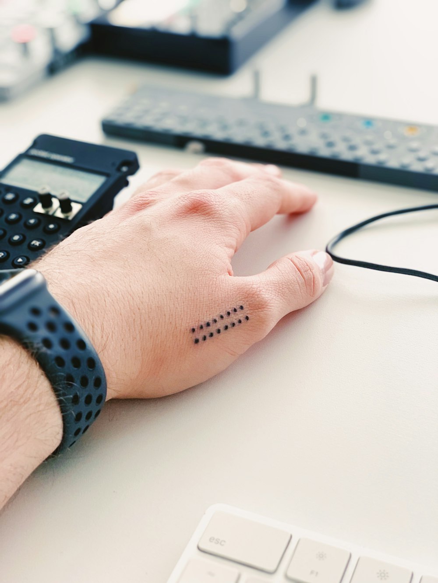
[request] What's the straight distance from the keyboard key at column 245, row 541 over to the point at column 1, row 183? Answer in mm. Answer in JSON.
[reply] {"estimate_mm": 186}
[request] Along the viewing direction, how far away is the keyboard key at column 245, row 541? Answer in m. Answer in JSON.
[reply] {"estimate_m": 0.262}
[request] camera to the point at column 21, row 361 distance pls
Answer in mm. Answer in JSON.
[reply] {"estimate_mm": 285}
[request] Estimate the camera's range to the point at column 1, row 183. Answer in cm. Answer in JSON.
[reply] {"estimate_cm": 37.4}
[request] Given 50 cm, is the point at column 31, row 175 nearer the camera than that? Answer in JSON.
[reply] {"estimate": true}
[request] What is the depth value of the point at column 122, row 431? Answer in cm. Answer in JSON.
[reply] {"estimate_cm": 30.1}
